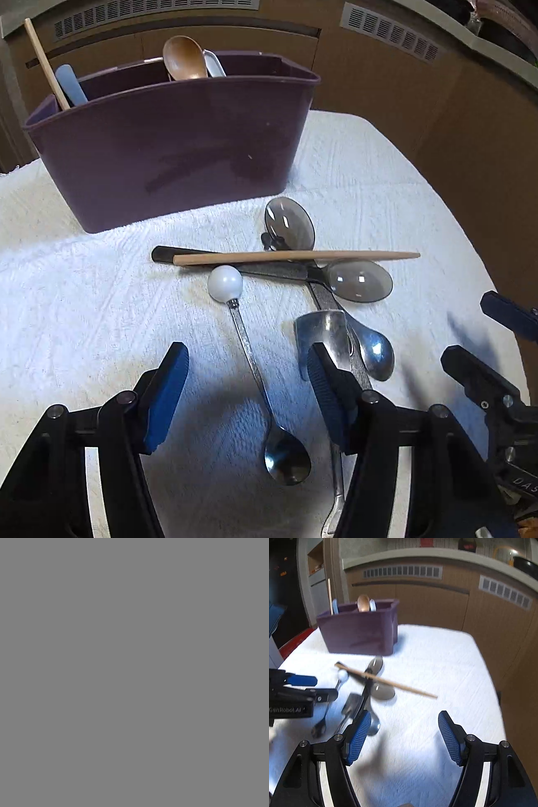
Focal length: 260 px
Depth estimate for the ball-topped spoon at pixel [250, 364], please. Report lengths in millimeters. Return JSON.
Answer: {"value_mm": 141}
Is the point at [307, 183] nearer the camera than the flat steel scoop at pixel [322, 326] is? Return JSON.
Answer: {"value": false}
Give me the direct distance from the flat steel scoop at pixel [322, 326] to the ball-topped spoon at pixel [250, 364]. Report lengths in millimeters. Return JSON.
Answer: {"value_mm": 49}
